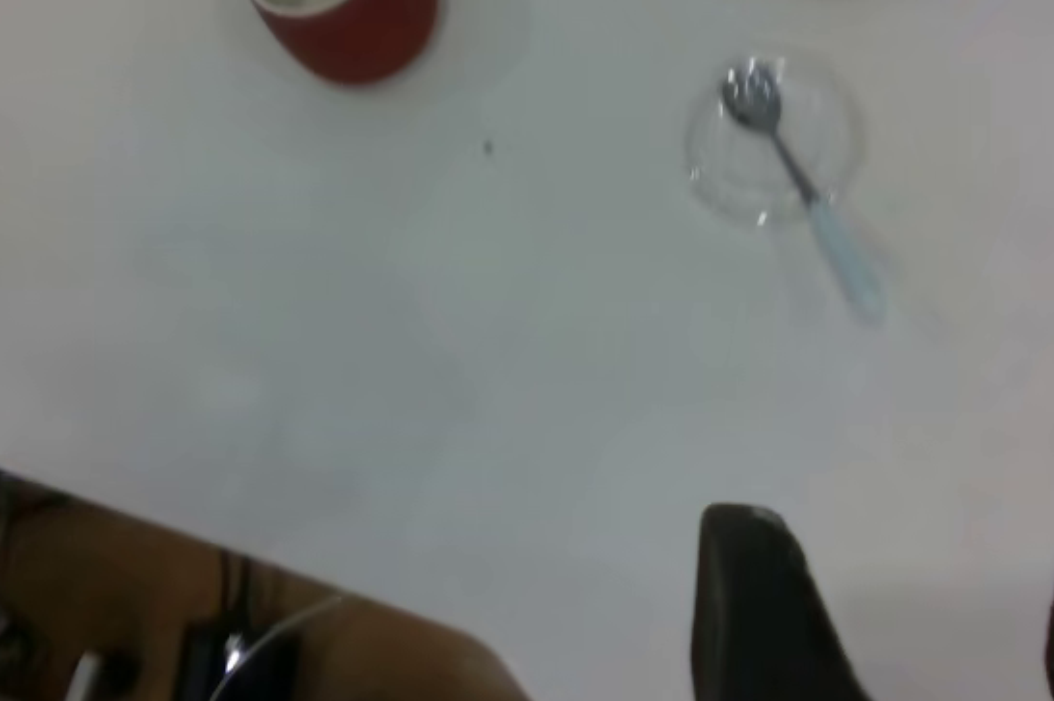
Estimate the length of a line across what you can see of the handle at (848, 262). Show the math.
Physical size ≈ 6.4 cm
Endpoints: (817, 201), (879, 321)
Apparent size = sqrt((879 - 817)^2 + (321 - 201)^2) = 135 px
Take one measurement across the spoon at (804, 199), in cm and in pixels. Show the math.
Physical size ≈ 14.2 cm
Endpoints: (736, 66), (866, 320)
Apparent size = sqrt((866 - 736)^2 + (320 - 66)^2) = 285 px
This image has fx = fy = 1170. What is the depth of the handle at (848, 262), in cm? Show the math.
Depth = focal length * physical size / apparent size = 1170 * 6.4 / 135 = 55.5 cm
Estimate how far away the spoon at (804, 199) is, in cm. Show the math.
Depth = focal length * physical size / apparent size = 1170 * 14.2 / 285 = 58.3 cm
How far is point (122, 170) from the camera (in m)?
0.68
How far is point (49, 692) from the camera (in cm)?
145.7
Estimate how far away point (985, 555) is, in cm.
51.9
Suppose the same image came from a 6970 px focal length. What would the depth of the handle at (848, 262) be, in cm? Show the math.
Depth = focal length * physical size / apparent size = 6970 * 6.4 / 135 = 330.4 cm
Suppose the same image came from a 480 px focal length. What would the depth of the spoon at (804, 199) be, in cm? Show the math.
Depth = focal length * physical size / apparent size = 480 * 14.2 / 285 = 23.9 cm
